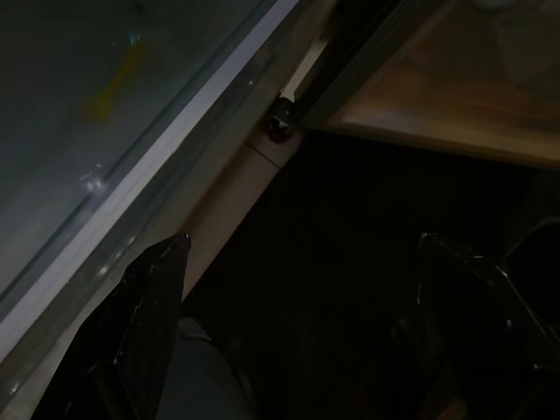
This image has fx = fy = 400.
Range to the point at x=90, y=321, in centimeters? 8 centimeters
How far away from the viewer does the point at x=403, y=103 sit, in centimeters? 50 centimeters
Which is farther out, the point at x=279, y=170 or the point at x=413, y=85? the point at x=279, y=170
which is deeper the point at x=237, y=178 or the point at x=440, y=44 the point at x=237, y=178
How distant is the point at x=440, y=44 from the point at x=237, y=178, in centimeters? 29 centimeters
Can you tell how far the point at x=321, y=91 is from the camera, in centimeters? 47 centimeters
Straight-line distance, the point at x=279, y=170 to the point at x=403, y=103, in centimeters? 19 centimeters
What distance separates the point at x=90, y=321 from the point at x=413, y=85, in centimeters? 46 centimeters
